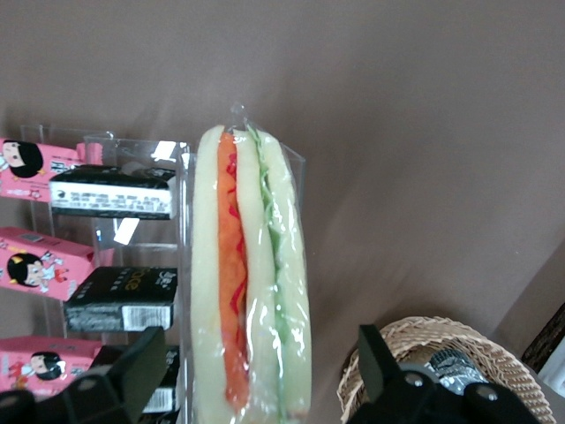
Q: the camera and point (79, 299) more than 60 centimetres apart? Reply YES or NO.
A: NO
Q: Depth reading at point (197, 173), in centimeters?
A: 18.0 centimetres
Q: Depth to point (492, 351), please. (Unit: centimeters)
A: 37.1 centimetres
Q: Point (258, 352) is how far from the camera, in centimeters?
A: 13.6 centimetres
